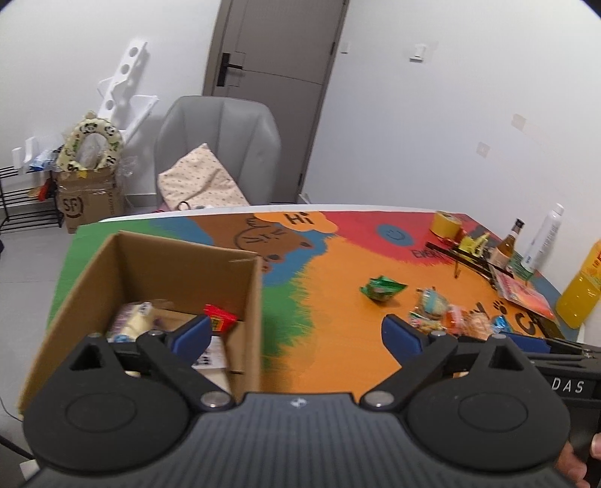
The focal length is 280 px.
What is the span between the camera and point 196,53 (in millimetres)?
1344

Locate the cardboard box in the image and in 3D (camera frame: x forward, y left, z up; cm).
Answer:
[150, 259], at (25.8, 14.9, -0.8)

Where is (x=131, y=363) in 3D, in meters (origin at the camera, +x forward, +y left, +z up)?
(0.081, 0.059, -0.040)

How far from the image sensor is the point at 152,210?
172.1 centimetres

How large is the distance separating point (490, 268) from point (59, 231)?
2.188m

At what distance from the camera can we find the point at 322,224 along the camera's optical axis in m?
0.572

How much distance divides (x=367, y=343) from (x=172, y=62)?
72.35 inches

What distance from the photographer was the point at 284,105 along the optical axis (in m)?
1.798

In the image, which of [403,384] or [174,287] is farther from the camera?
[174,287]

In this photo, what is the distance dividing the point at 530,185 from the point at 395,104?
83.0 cm

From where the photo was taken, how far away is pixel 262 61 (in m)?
1.538

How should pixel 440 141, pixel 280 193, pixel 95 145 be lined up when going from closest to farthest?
pixel 440 141, pixel 95 145, pixel 280 193

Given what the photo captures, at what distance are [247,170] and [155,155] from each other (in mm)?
353

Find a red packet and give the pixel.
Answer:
(220,319)

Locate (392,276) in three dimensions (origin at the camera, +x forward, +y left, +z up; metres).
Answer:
(0.470, -0.166, -0.044)

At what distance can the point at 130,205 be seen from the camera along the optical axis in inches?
65.83

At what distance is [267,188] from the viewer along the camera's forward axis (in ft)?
3.332

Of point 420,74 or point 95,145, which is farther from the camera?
point 95,145

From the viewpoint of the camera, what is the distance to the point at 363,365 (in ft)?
0.999
